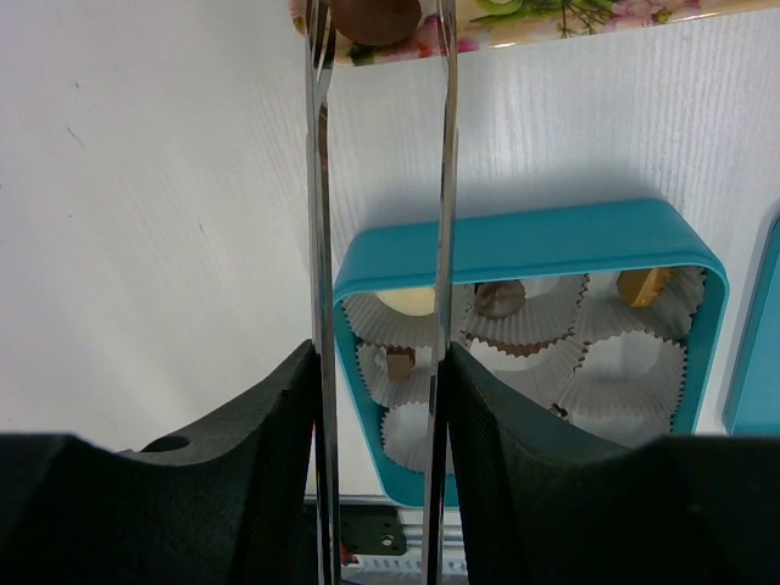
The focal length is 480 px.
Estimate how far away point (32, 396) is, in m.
0.408
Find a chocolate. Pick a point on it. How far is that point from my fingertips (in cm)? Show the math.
Where the fingertips would meet: pixel (380, 353), depth ≈ 14.9 cm
Chocolate: pixel (378, 23), depth ≈ 19.4 cm
Forward = object depth - fingertip depth = 19.4 - 14.9 = 4.5 cm
Right of the fingertips ≈ -0.2 cm
Down from the fingertips ≈ -12.9 cm
Distance = sqrt(forward^2 + right^2 + down^2) = sqrt(4.5^2 + (-0.2)^2 + (-12.9)^2) = 13.7 cm
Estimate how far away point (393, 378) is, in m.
0.309
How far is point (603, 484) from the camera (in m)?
0.044
